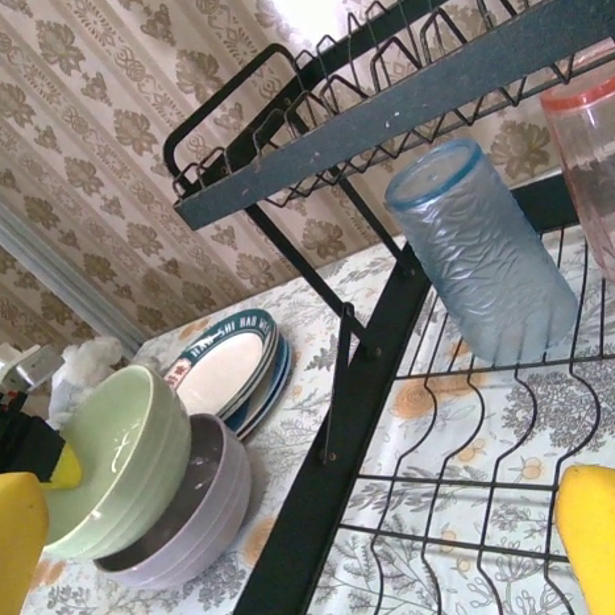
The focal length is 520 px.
To end up at the bluish cup, should the bowl located at (113,512) be nudged left or right?
right

As seen in the frame, should the bluish cup be carried up or down to reach the bowl located at (113,512)?
down

